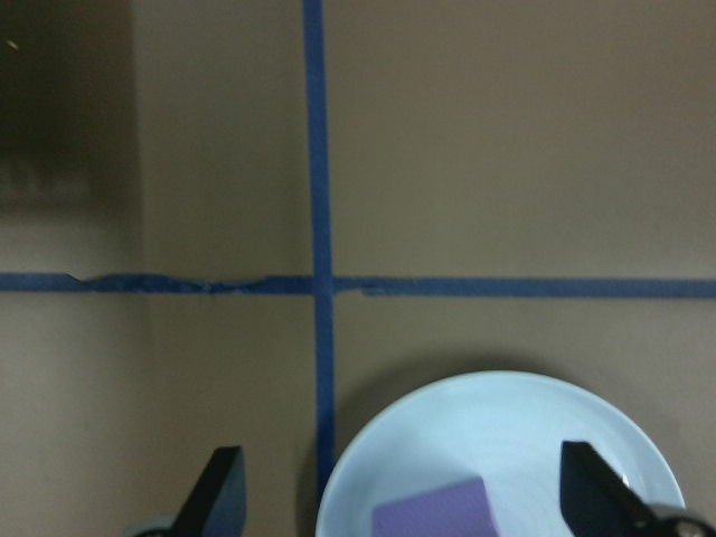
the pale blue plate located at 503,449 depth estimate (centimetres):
27.1
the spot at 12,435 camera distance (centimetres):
29.0
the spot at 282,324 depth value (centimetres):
27.6
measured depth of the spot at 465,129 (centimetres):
26.2
